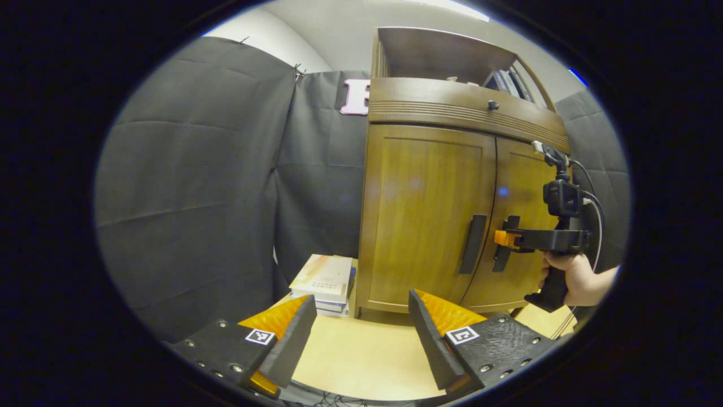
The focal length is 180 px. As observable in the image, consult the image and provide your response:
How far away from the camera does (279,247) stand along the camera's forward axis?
3.362 ft

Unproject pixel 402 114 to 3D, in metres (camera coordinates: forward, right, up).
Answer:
(0.359, 0.096, 0.240)

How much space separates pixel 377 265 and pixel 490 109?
0.525 m

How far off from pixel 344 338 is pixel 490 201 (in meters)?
0.528

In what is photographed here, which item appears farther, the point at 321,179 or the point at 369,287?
the point at 321,179

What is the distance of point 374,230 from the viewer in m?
0.402

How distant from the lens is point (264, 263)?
0.923 meters

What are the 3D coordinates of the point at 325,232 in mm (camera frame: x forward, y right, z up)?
(1011, -201, -171)

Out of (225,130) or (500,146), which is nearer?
(500,146)

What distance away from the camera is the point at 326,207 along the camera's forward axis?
1.000m

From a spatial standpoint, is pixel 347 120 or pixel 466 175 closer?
pixel 466 175

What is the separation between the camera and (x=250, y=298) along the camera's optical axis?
827mm

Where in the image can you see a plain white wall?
[265, 42]

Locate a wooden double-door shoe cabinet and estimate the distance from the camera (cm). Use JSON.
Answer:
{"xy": [429, 215], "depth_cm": 36.9}

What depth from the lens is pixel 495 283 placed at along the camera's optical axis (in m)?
0.336

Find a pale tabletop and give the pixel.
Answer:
(361, 356)

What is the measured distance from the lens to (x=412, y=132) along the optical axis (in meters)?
0.358

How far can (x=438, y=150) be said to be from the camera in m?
0.349

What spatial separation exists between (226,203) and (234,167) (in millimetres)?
210

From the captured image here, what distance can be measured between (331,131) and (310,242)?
76.4cm
